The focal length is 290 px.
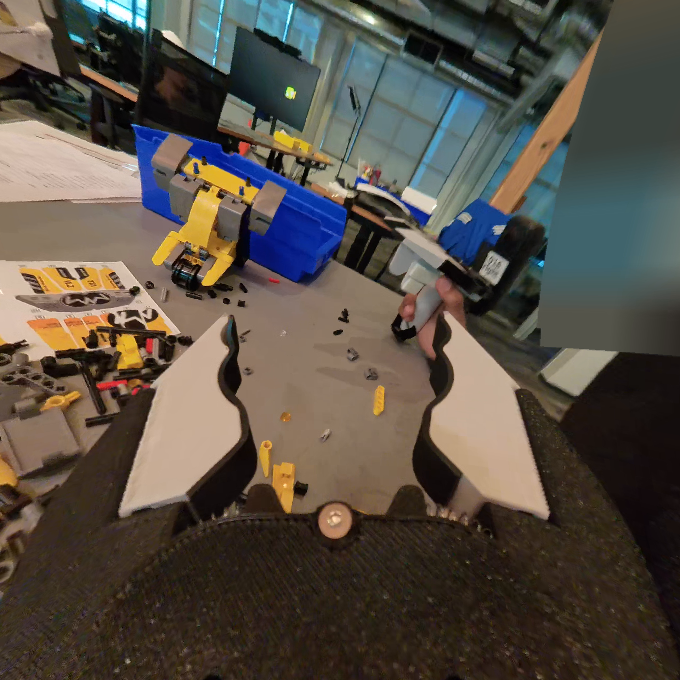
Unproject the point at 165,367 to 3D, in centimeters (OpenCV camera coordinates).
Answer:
(-13.1, 2.1, 21.5)

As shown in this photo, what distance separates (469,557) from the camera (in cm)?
4.7

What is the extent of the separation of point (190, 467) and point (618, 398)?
0.319 meters

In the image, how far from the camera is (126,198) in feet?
1.429

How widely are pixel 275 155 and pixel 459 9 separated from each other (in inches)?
114.50

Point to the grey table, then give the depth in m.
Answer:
(331, 452), 0.227 m

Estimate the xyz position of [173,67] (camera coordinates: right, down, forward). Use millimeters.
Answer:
(-859, -1410, 1474)

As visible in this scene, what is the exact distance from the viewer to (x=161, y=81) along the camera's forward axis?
1.485 metres

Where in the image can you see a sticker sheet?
(73, 294)

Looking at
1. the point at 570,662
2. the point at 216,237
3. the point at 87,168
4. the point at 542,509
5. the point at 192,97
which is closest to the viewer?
the point at 570,662

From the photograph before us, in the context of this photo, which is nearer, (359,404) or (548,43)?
(359,404)

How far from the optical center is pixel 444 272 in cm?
31.6

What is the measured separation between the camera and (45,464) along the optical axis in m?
0.135

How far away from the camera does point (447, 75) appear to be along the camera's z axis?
4858mm

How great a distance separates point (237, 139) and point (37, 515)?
3.095 metres

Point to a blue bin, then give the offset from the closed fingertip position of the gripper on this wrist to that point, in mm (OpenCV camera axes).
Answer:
(301, 235), offset (-54, -133, 251)

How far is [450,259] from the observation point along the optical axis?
0.318 metres

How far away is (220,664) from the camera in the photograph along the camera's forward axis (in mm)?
38

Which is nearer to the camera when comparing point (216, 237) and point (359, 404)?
point (359, 404)

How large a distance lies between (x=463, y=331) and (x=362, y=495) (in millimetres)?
154

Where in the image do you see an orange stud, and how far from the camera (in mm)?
[285,416], 233 mm

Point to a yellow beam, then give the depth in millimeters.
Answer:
(379, 400), 294 millimeters
